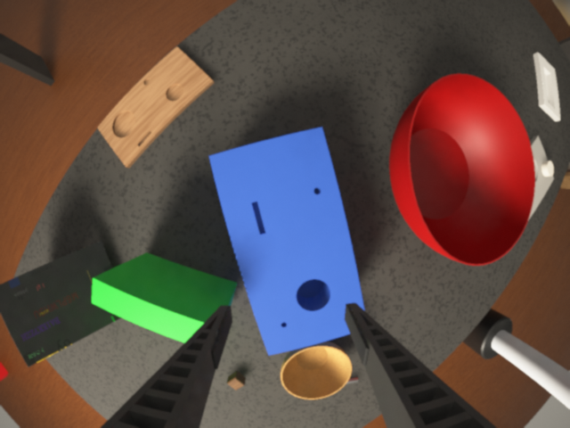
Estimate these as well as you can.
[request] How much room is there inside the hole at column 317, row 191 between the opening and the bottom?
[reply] ~0.7 cm.
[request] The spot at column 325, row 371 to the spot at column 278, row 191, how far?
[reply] ~26.8 cm.
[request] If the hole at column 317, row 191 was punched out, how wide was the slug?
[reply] ~0.6 cm.
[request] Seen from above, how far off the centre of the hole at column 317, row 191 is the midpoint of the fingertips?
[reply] ~7.6 cm.
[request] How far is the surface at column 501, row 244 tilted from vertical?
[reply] ~3 degrees.
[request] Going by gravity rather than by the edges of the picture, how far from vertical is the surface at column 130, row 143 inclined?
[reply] ~90 degrees.
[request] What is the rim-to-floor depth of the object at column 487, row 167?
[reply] ~9.9 cm.
